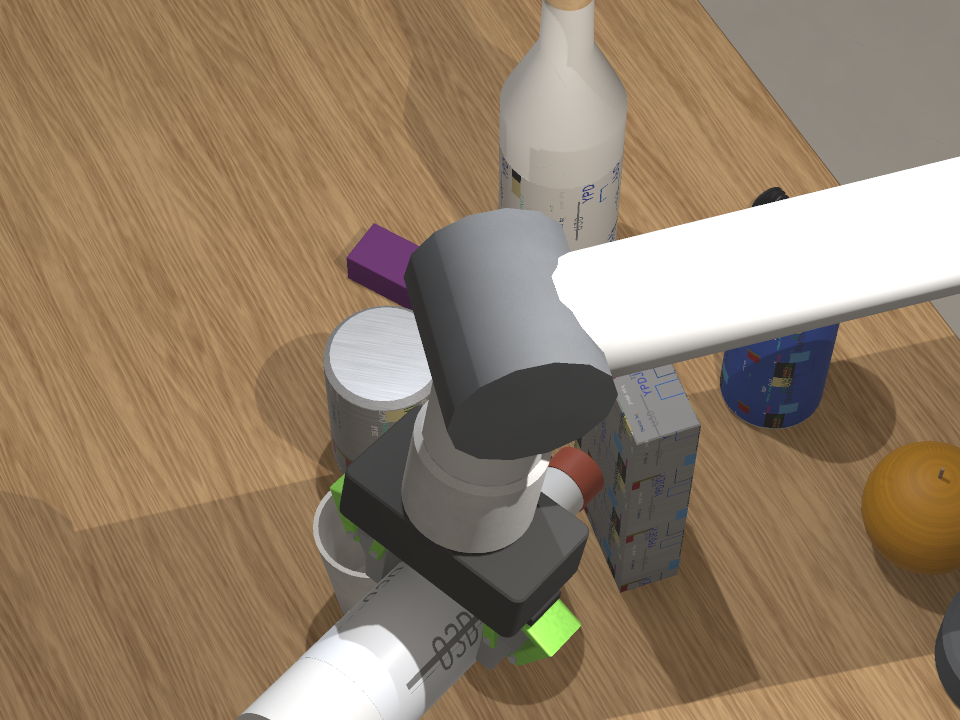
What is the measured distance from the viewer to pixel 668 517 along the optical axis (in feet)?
4.353

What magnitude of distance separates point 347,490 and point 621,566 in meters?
0.355

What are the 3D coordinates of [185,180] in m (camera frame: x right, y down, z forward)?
(-0.201, -0.123, 1.559)

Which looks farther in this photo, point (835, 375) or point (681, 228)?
point (835, 375)

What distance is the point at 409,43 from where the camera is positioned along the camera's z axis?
5.329ft

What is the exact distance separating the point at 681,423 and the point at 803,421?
0.232 metres

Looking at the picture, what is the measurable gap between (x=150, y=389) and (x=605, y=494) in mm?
316

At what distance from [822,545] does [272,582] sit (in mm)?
339

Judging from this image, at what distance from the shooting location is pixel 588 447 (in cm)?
135.8

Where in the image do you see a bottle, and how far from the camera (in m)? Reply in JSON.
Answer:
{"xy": [402, 636], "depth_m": 1.066}

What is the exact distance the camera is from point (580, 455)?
1.165 metres

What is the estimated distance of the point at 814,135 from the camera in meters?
2.729

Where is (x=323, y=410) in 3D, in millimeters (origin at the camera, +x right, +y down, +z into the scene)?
(-100, 32, 1461)

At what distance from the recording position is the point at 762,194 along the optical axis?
1.506 meters

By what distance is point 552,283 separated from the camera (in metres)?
0.925

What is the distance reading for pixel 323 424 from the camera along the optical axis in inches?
57.30

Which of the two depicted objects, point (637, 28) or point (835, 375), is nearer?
point (835, 375)

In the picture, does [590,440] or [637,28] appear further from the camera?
[637,28]
